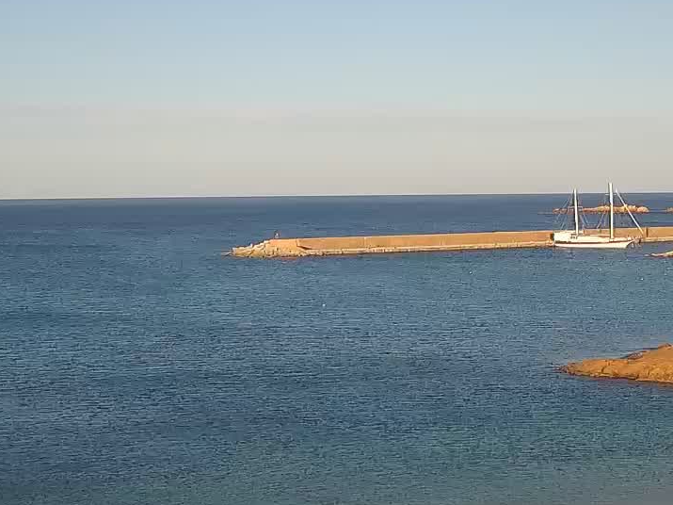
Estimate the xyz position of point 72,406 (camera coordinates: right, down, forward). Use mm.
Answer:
(-8456, 4914, 40251)

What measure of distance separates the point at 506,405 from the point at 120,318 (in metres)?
31.1

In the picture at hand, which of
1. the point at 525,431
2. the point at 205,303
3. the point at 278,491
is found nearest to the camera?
the point at 278,491

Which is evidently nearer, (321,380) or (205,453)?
(205,453)

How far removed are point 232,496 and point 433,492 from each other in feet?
15.3

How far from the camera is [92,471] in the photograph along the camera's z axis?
3135 centimetres

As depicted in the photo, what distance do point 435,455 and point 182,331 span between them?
97.8ft

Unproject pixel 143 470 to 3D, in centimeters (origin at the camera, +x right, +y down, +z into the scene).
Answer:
(-480, 542, 3139)

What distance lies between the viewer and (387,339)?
57373 millimetres

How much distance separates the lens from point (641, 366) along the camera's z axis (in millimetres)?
45209

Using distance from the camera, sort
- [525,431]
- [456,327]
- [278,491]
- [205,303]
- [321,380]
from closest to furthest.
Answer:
[278,491], [525,431], [321,380], [456,327], [205,303]

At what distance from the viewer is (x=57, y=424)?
37.3 meters

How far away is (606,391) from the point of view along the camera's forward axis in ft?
139

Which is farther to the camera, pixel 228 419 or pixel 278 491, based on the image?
pixel 228 419

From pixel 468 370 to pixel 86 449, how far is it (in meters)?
18.1

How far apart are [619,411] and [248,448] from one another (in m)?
12.2

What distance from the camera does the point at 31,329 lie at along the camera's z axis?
61250mm

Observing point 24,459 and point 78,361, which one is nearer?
point 24,459

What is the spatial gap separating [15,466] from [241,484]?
6.14m

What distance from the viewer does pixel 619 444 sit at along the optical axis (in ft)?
113

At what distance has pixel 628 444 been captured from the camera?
3432 centimetres

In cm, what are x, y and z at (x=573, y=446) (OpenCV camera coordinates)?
(644, 524, 3413)

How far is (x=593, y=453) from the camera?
109ft
